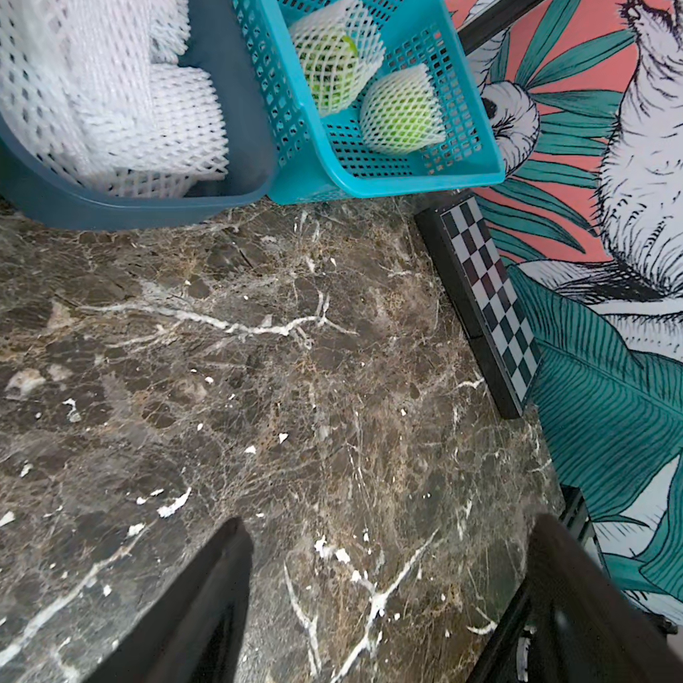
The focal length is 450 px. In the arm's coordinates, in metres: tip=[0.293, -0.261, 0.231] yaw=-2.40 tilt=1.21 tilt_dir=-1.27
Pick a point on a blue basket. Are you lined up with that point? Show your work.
Blue basket: pixel (382, 185)
Where the gripper would land if lowered vertically: (52, 557)
Offset right in the picture ≈ 0.105 m
Offset up in the picture ≈ 0.228 m
Picture right, in the arm's axes = (cos(yaw), sin(yaw)) = (cos(-2.40), sin(-2.40)) = (-0.737, -0.675)
Picture up, in the arm's axes = (-sin(yaw), cos(yaw)) = (0.675, -0.737)
Move = offset right × picture right + offset up × picture up = 0.105 × (-0.737, -0.675) + 0.228 × (0.675, -0.737) = (0.077, -0.239) m
New position = tip + move = (0.293, -0.261) + (0.077, -0.239) = (0.370, -0.500) m
Distance to move = √(0.077² + (-0.239)²) = 0.251 m
Lined up (within 0.02 m)? 0.251 ≥ 0.02, so no
